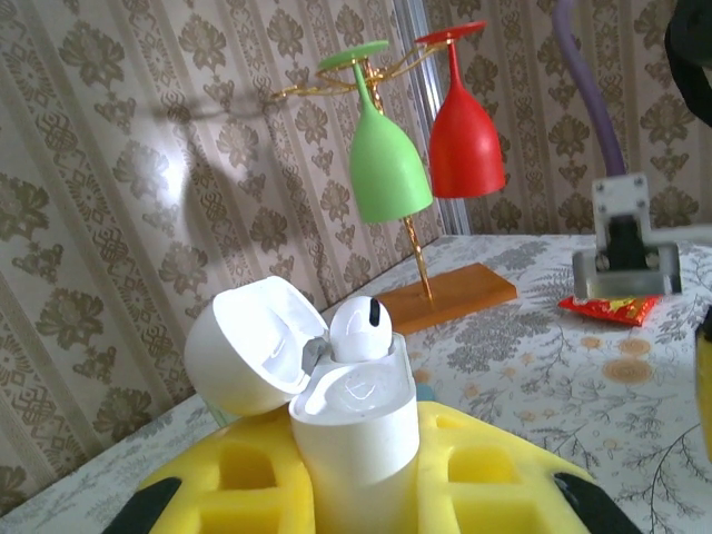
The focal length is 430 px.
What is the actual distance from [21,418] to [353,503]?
0.56 metres

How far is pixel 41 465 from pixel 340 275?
0.48 meters

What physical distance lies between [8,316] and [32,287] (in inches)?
1.45

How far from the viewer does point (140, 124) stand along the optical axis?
537 mm

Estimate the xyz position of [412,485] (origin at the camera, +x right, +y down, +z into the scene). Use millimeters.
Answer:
(8, 34, 67)

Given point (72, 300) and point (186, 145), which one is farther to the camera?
point (186, 145)

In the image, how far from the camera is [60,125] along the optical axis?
48.2cm

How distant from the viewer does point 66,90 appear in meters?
0.48

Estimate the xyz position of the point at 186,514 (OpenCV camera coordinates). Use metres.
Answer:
(-0.022, 0.032, 0.055)

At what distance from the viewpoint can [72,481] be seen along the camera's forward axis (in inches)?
18.49

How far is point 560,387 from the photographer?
399 millimetres

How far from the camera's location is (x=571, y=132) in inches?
28.40

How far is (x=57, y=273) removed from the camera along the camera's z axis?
486mm

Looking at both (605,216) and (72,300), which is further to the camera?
(72,300)

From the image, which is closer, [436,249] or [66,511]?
[66,511]

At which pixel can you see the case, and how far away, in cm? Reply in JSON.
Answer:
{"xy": [353, 434], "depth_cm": 6.2}

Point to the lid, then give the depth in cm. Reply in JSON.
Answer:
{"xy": [248, 348], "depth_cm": 6.8}

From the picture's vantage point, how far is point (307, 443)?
65 millimetres

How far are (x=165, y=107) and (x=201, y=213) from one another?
142 millimetres
